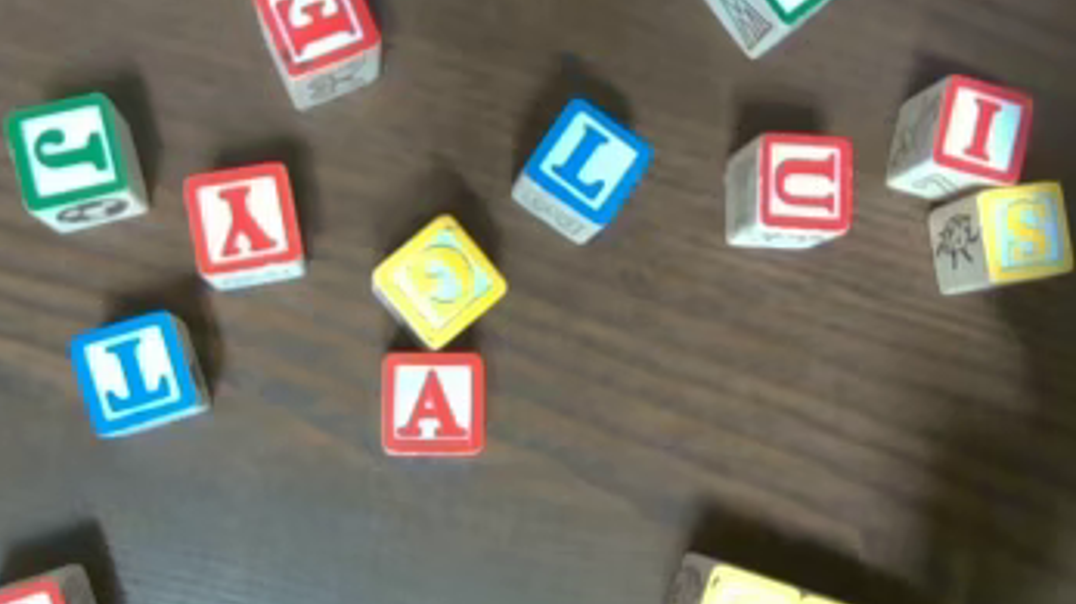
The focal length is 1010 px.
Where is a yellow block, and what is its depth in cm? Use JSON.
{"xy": [438, 283], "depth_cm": 30.4}
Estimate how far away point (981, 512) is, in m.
0.35
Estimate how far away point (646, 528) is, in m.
0.34
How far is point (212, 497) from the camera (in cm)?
32.4
